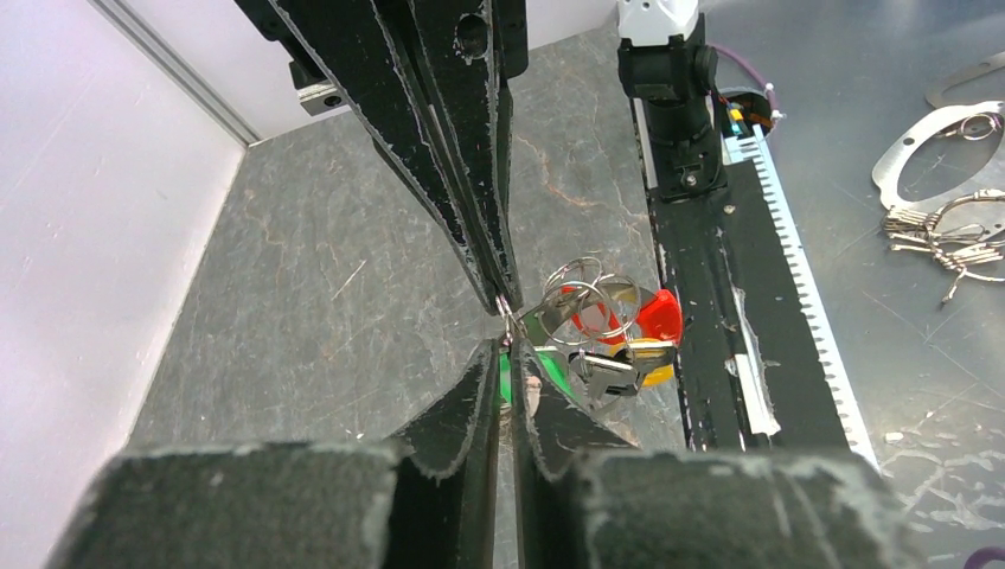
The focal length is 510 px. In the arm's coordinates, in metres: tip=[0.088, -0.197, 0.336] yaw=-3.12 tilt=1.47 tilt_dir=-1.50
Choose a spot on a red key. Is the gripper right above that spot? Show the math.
Red key: at (658, 319)
Where the gripper would land: (664, 517)
Offset right in the image ≈ 0.042 m
Offset up in the image ≈ 0.027 m
Image right, in the arm's axes = (cos(yaw), sin(yaw)) = (cos(-3.12), sin(-3.12)) = (-1.000, -0.022)
Image up, in the arm's axes = (-sin(yaw), cos(yaw)) = (0.022, -1.000)
Move = offset right × image right + offset up × image up = 0.042 × (-1.000, -0.022) + 0.027 × (0.022, -1.000) = (-0.041, -0.028) m
Target = tip + move = (0.088, -0.197) + (-0.041, -0.028) = (0.047, -0.225) m
Length of the move = √((-0.041)² + (-0.028)²) = 0.050 m
Lined up (within 0.02 m)? 0.050 ≥ 0.02, so no
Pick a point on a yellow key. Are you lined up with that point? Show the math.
Yellow key: at (647, 356)
Where the gripper would land: (664, 517)
Offset right in the image ≈ 0.035 m (as if seen from straight overhead; perspective puts the point's pixel left of the landing spot)
Offset up in the image ≈ 0.015 m
Image right, in the arm's axes = (cos(yaw), sin(yaw)) = (cos(-3.12), sin(-3.12)) = (-1.000, -0.022)
Image up, in the arm's axes = (-sin(yaw), cos(yaw)) = (0.022, -1.000)
Move = offset right × image right + offset up × image up = 0.035 × (-1.000, -0.022) + 0.015 × (0.022, -1.000) = (-0.035, -0.016) m
Target = tip + move = (0.088, -0.197) + (-0.035, -0.016) = (0.053, -0.213) m
Length of the move = √((-0.035)² + (-0.016)²) = 0.038 m
Lined up (within 0.02 m)? 0.038 ≥ 0.02, so no
